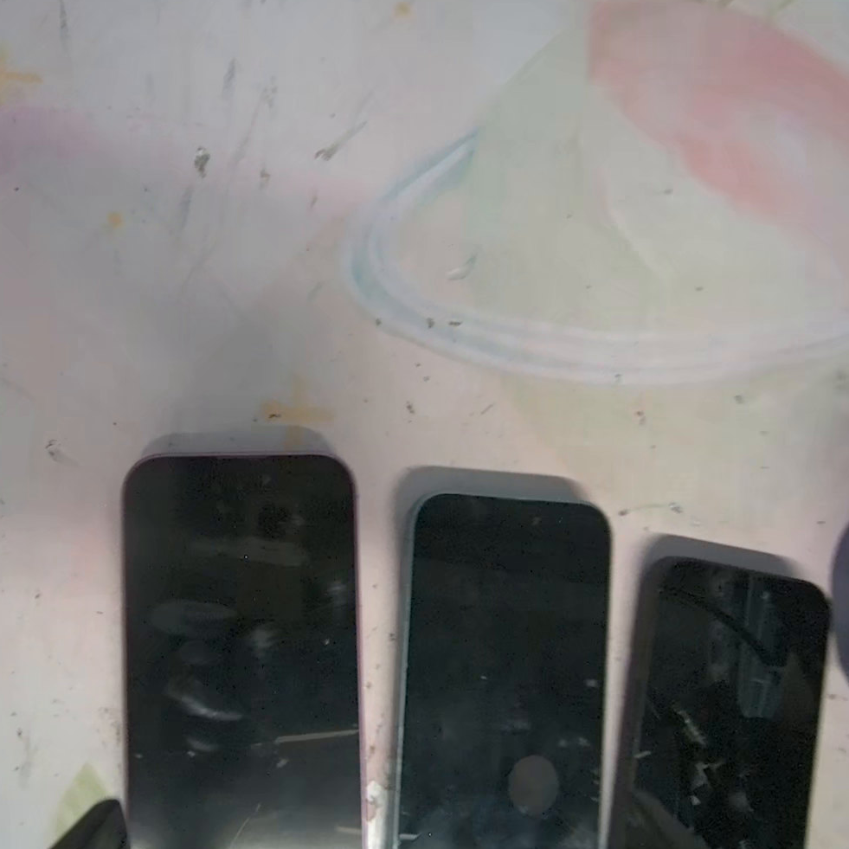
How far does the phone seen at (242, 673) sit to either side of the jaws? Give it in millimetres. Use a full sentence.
Seen from the wrist camera, the phone seen at (242, 673) is offset from the fingertips by 37 millimeters left.
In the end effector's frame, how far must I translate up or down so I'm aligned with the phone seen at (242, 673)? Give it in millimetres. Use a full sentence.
In the end effector's frame, the vertical correction needed to align with the phone seen at (242, 673) is 43 millimeters down.
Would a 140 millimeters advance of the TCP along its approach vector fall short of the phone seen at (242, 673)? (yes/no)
No
